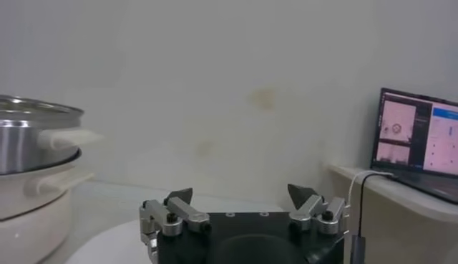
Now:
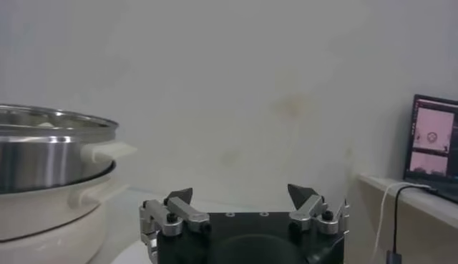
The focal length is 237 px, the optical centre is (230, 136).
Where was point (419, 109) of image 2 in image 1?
[385, 102]
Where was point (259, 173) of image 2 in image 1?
[234, 164]
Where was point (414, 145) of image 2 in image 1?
[381, 136]
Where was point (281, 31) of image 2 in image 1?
[256, 23]
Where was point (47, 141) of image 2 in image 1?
[1, 125]
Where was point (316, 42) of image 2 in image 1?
[290, 35]
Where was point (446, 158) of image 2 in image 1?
[408, 148]
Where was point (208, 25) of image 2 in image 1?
[183, 14]
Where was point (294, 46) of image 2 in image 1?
[269, 38]
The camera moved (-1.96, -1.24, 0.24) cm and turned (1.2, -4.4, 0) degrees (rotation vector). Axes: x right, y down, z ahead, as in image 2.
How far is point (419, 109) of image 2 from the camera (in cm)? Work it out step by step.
In image 1: (385, 102)
Lens distortion: small
Corrected for the turn = (385, 102) rotated by (-1.2, 4.4, 0) degrees = (412, 105)
Parallax in x = 412 − 419 = -7 px, too small to triangulate
Estimated depth ≈ 68.2 cm
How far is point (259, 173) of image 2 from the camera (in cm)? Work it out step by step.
In image 1: (234, 164)
Lens distortion: small
Corrected for the turn = (234, 164) rotated by (-1.2, 4.4, 0) degrees = (252, 169)
Parallax in x = 252 − 259 = -7 px, too small to triangulate
Estimated depth ≈ 71.4 cm
